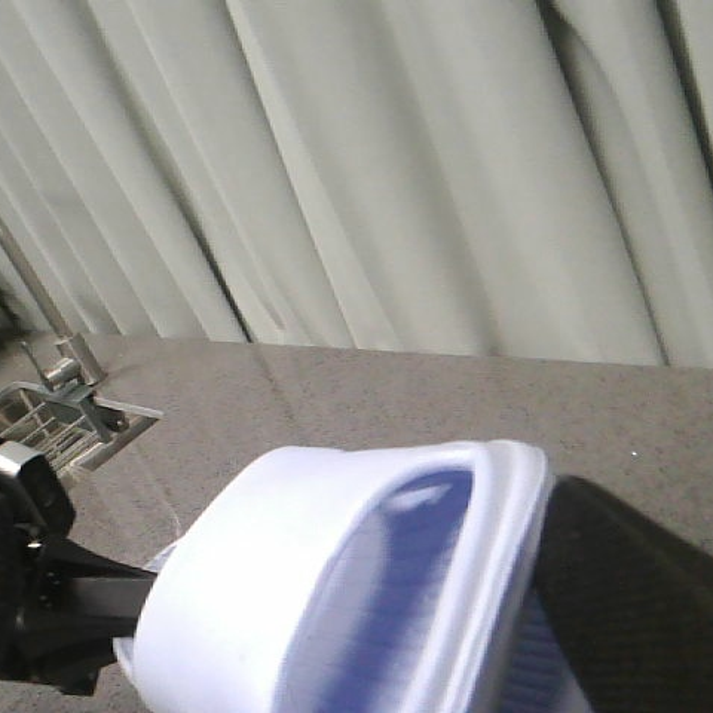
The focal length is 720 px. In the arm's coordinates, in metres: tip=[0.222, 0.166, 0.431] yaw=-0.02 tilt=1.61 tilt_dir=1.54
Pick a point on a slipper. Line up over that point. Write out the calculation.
Slipper: pixel (245, 623)
Spot straight below the gripper: (335, 643)
Gap right in the picture ~ -0.017 m
Gap up in the picture ~ 0.013 m
Picture right, in the arm's axes = (cos(yaw), sin(yaw)) = (cos(-0.02), sin(-0.02)) = (1.000, -0.020)
Picture up, in the arm's axes = (-sin(yaw), cos(yaw)) = (0.020, 1.000)
Move = gap right * picture right + gap up * picture up = -0.017 * (1.000, -0.020) + 0.013 * (0.020, 1.000) = (-0.017, 0.013) m
New position = tip + move = (0.222, 0.166) + (-0.017, 0.013) = (0.205, 0.179) m
Distance to move = sqrt((-0.017)**2 + 0.013**2) = 0.021 m
Lined up already (within 0.02 m)? 0.021 >= 0.02, so no
